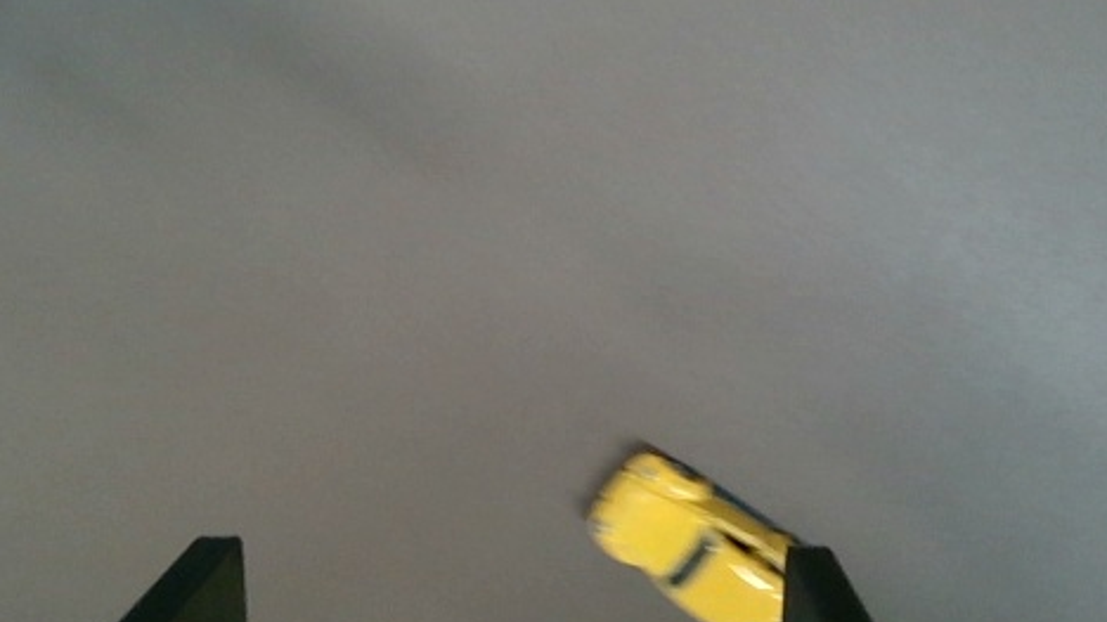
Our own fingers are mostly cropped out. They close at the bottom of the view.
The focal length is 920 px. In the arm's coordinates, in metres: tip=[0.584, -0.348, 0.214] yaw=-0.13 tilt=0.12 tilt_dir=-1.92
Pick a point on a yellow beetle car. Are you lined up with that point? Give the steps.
Yellow beetle car: pixel (715, 556)
Where the gripper would land: (560, 292)
Error right in the picture: about 0.061 m
Error up in the picture: about -0.103 m
Picture right, in the arm's axes = (cos(yaw), sin(yaw)) = (cos(-0.13), sin(-0.13)) = (0.992, -0.130)
Picture up, in the arm's axes = (-sin(yaw), cos(yaw)) = (0.130, 0.992)
Move = error right * picture right + error up * picture up = 0.061 * (0.992, -0.130) + (-0.103) * (0.130, 0.992) = (0.047, -0.110) m
Goal = tip + move = (0.584, -0.348) + (0.047, -0.110) = (0.631, -0.458) m
Length of the move = sqrt(0.047^2 + (-0.110)^2) = 0.120 m
Lined up (within 0.02 m)? 0.120 >= 0.02, so no
